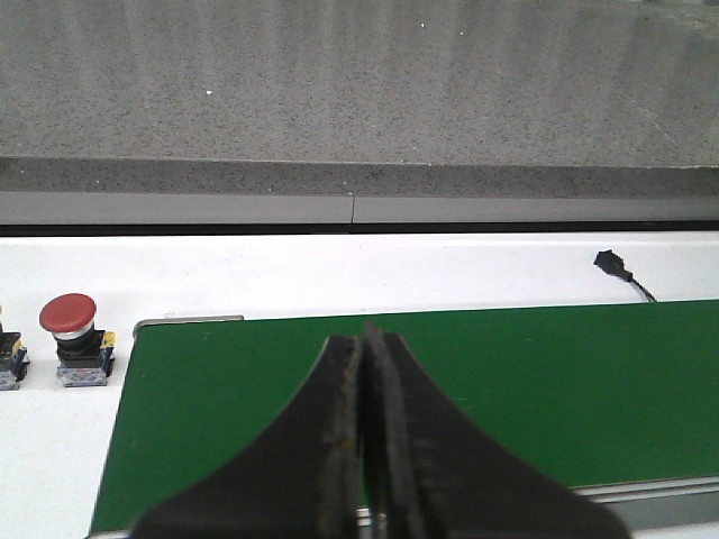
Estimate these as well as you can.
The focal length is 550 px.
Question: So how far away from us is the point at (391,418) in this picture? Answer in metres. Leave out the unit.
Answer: 0.078

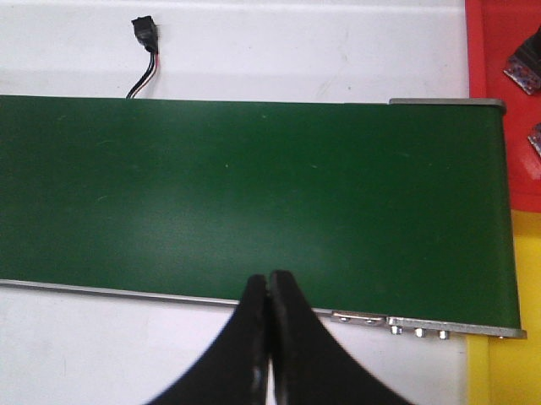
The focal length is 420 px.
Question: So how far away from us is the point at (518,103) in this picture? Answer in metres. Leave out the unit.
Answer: 0.363

